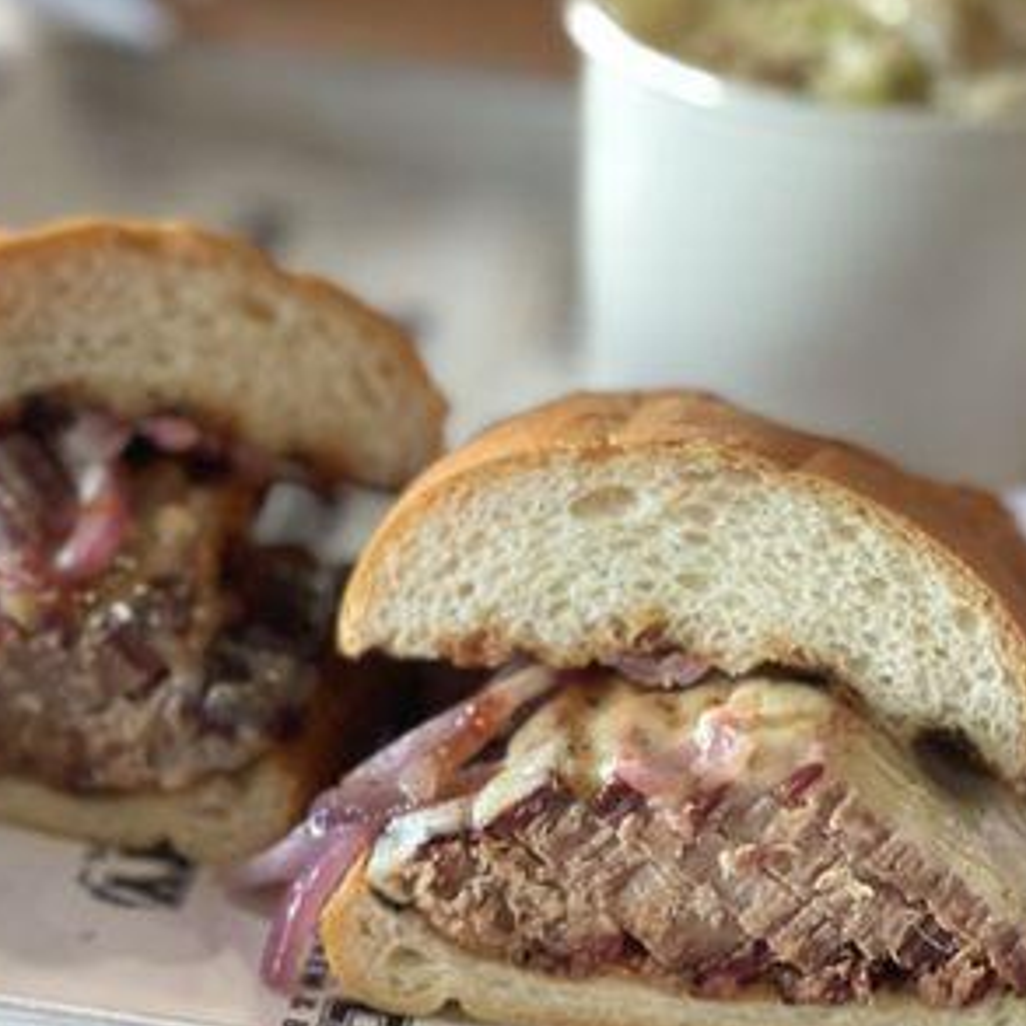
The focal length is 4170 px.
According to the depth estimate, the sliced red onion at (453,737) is 59.6 cm from the camera.
